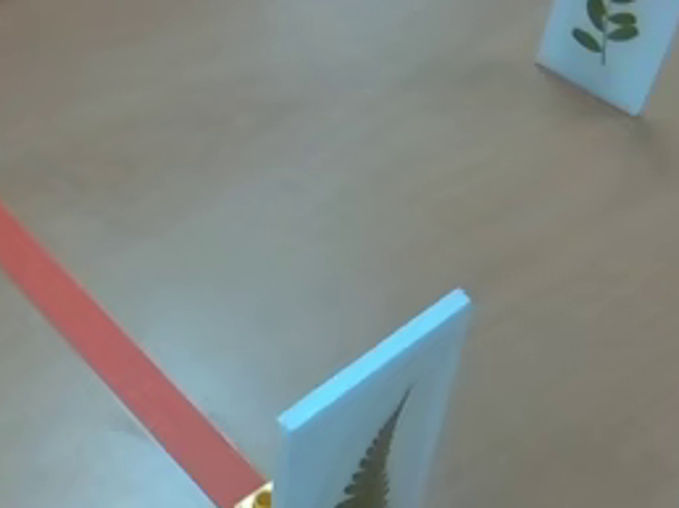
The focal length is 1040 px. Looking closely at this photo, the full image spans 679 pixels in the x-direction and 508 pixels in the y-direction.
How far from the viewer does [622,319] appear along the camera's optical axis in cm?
43.0

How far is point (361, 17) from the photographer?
0.570 metres

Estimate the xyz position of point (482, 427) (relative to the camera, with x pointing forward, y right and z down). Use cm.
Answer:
(37.6, 5.2, 6.3)

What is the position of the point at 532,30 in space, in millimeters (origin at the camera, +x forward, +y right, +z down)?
(586, 102, -117)

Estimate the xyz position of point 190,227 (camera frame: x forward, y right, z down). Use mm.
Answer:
(432, -62, -10)

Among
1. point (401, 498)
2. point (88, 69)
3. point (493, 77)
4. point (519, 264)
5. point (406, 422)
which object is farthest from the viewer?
point (493, 77)

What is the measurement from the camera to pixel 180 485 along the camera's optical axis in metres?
0.338

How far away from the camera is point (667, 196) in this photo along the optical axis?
495mm

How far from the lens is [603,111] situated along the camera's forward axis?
539 millimetres

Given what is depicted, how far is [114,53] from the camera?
514 millimetres

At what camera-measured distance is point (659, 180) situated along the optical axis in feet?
1.648

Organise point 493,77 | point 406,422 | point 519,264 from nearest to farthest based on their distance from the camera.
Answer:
point 406,422
point 519,264
point 493,77

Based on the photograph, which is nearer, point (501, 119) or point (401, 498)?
point (401, 498)

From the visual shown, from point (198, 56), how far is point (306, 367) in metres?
0.203

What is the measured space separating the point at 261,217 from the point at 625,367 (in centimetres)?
15.9

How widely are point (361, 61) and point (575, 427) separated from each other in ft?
0.771

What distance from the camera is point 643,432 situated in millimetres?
387

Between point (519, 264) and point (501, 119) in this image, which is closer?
point (519, 264)

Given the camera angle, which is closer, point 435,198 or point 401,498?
point 401,498

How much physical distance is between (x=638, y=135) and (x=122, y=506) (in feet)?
1.062

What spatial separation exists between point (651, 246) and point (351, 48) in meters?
0.182

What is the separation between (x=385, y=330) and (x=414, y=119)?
0.461 ft

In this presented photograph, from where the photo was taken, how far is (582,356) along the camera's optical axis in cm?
41.1
